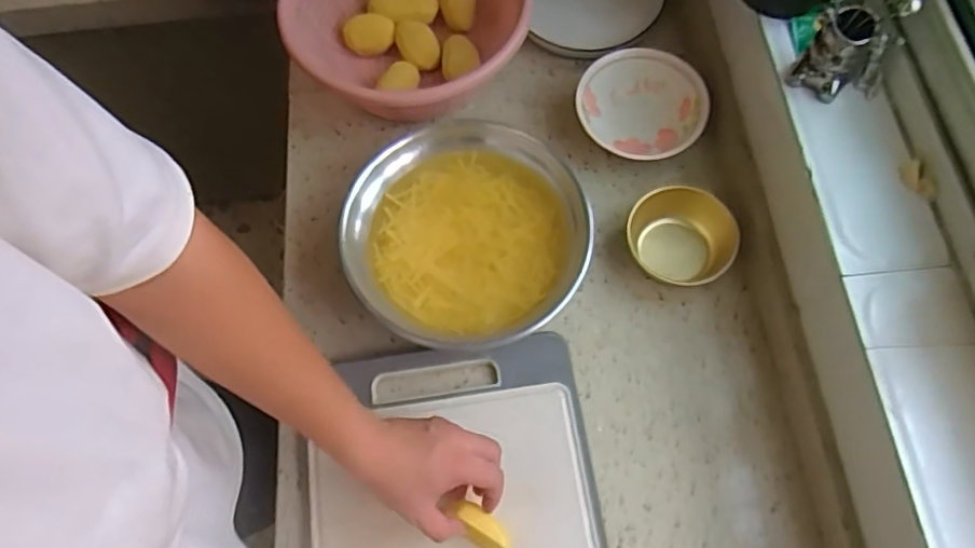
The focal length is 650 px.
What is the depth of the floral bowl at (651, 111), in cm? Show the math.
Opposite edges: (575, 104), (710, 104)
Actual size ≈ 16.3 cm
Size in the image = 710 − 575 = 135 px
Depth = focal length × actual size / size in the image = 650 × 16.3 / 135 = 78.5 cm
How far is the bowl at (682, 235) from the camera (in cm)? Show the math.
Opposite edges: (626, 235), (740, 235)
Actual size ≈ 12.6 cm
Size in the image = 740 − 626 = 114 px
Depth = focal length × actual size / size in the image = 650 × 12.6 / 114 = 71.8 cm
